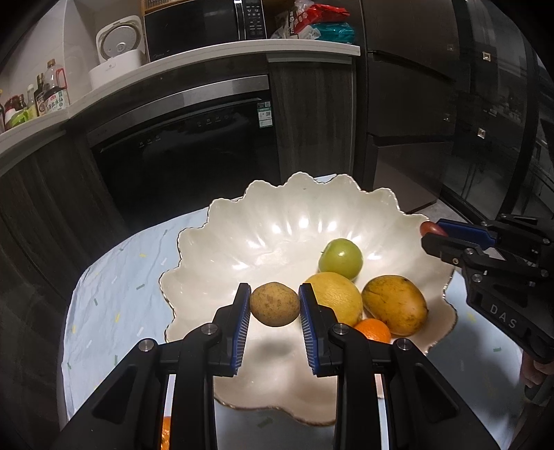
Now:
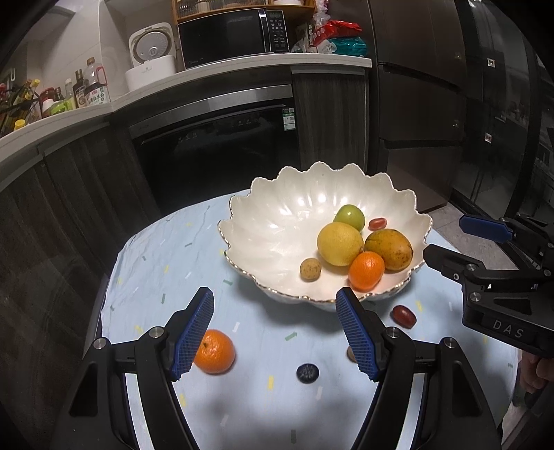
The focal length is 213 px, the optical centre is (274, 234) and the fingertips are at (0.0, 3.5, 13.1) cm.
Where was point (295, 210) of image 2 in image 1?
[270, 240]
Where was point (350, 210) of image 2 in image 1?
[343, 249]
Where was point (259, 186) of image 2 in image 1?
[219, 211]
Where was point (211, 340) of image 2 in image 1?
[166, 434]
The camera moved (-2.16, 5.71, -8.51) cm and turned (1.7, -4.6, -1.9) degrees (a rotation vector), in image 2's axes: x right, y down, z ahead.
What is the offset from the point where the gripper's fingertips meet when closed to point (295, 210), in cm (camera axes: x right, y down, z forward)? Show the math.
Match in image 1: (270, 240)
Lens distortion: small
Without the rotation = (270, 240) rotated by (-1.7, 4.6, 1.9) degrees = (287, 246)
Shift in y = 246 - 210 = 36 px
Pixels from centre = 246 - 234 = 12 px
Depth = (focal length * move down - pixels from centre * move ahead) / shift = (213 * 5.71 - 12 * (-8.51)) / 36 = (1216.23 - (-102.12)) / 36 = 1318.35 / 36 = 36.6 cm
Right of the camera = (x - centre x) * depth / focal length = (295 - 274) * 36.6 / 213 = 3.6 cm
Down from the camera = (y - centre y) * depth / focal length = (210 - 234) * 36.6 / 213 = -4.1 cm
From the fingertips = (right, down, depth) - fingertips = (3.6, -4.1, 36.6) - (0.0, 3.5, 13.1) = (3.6, -7.6, 23.5) cm
Between the fingers? no
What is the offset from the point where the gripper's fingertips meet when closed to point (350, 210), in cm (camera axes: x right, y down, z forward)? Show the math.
Match in image 1: (343, 249)
Lens distortion: small
Without the rotation = (343, 249) rotated by (-1.7, 4.6, 1.9) degrees = (362, 259)
Shift in y = 259 - 210 = 49 px
Pixels from centre = 259 - 234 = 25 px
Depth = (focal length * move down - pixels from centre * move ahead) / shift = (213 * 5.71 - 25 * (-8.51)) / 49 = (1216.23 - (-212.75)) / 49 = 1428.98 / 49 = 29.2 cm
Right of the camera ≈ 11.0 cm
Down from the camera ≈ -3.4 cm
From the fingertips = (right, down, depth) - fingertips = (11.0, -3.4, 29.2) - (0.0, 3.5, 13.1) = (11.0, -6.9, 16.1) cm
Between the fingers? no
